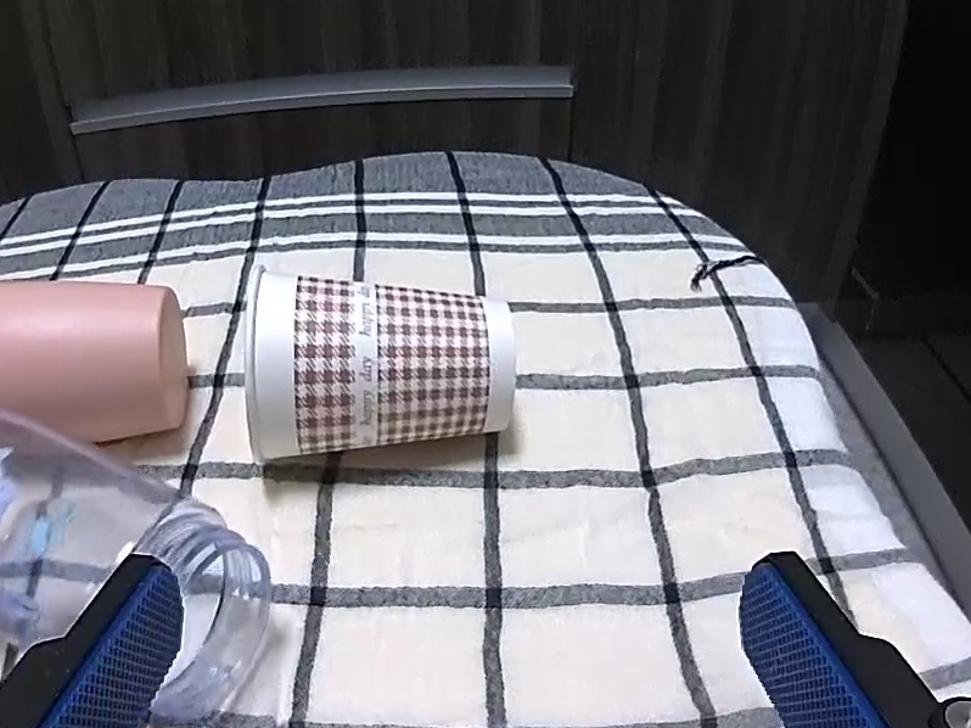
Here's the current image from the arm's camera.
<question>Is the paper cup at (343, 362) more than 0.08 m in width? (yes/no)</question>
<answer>No.</answer>
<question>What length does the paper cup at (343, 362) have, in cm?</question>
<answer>9.5 cm.</answer>
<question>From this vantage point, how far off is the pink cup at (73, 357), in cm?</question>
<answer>25.7 cm.</answer>
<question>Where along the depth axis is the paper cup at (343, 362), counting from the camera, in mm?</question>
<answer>252 mm.</answer>
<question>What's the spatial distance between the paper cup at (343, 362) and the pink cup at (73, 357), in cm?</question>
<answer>10.7 cm.</answer>
